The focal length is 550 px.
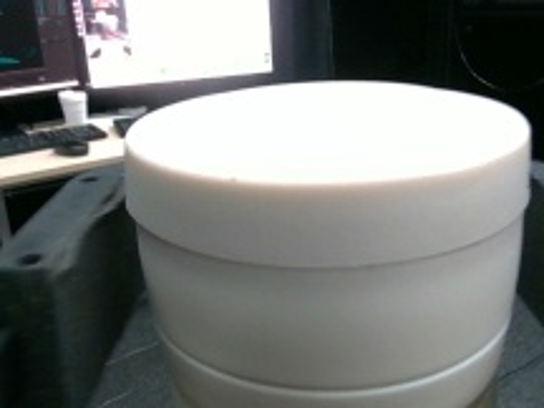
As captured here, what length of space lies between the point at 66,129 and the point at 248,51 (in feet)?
2.046

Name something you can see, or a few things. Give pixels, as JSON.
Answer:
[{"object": "white lid", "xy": [326, 167]}]

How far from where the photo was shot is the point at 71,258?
2.89 inches

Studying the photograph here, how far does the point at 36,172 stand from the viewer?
4.028 feet

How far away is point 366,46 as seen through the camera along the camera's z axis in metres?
1.511

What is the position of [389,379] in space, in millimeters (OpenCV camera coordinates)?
(13, 20, 63)

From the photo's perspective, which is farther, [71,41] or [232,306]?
[71,41]

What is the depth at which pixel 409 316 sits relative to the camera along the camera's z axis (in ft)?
0.200

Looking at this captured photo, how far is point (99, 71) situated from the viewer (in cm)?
158.4

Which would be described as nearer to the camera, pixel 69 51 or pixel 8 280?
pixel 8 280

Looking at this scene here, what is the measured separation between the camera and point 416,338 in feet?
0.204

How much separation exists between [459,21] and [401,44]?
17.7 cm

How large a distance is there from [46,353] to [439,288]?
50mm

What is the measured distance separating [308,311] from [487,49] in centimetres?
135.1

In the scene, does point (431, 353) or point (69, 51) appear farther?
point (69, 51)

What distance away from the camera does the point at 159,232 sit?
0.213 feet

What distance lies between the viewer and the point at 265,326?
0.062 metres

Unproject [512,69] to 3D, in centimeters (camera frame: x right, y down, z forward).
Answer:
(54.6, -30.6, 121.9)
